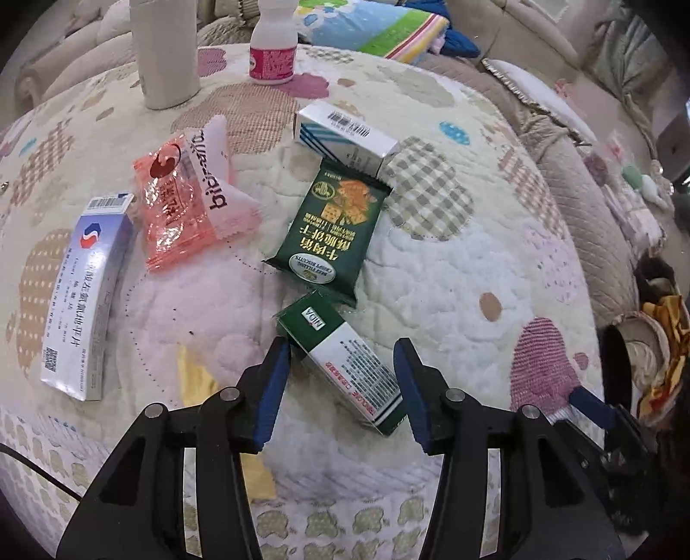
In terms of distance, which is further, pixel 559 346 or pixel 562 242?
pixel 562 242

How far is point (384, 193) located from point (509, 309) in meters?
0.12

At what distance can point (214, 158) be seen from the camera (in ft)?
0.41

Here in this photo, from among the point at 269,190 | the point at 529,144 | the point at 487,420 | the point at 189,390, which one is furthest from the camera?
the point at 529,144

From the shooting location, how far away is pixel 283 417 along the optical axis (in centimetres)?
11.5

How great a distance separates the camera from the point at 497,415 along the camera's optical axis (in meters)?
0.07

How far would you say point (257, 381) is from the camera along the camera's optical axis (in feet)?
0.28

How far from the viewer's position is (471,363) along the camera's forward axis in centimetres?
14.7

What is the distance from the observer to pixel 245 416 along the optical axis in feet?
0.23

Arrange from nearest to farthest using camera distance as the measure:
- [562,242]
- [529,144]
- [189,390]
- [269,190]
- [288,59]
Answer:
[189,390] → [269,190] → [288,59] → [562,242] → [529,144]

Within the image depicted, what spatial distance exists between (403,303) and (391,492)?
110 millimetres

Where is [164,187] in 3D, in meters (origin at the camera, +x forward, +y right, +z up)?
(0.127, -0.107, 0.057)

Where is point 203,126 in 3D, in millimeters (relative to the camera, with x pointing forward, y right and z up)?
(174, -116, 131)

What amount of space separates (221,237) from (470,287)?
0.16 m

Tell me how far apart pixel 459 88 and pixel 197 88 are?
39.5 centimetres

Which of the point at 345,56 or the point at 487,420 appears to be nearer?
the point at 487,420

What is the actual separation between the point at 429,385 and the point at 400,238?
10.7 centimetres

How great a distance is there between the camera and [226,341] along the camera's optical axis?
0.402 ft

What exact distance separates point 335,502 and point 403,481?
0.04 m

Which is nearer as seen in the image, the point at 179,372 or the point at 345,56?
the point at 179,372

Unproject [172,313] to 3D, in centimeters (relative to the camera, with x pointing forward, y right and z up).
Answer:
(12.0, -9.0, -1.7)

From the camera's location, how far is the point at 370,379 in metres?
0.11

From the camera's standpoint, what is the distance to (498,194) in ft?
0.72
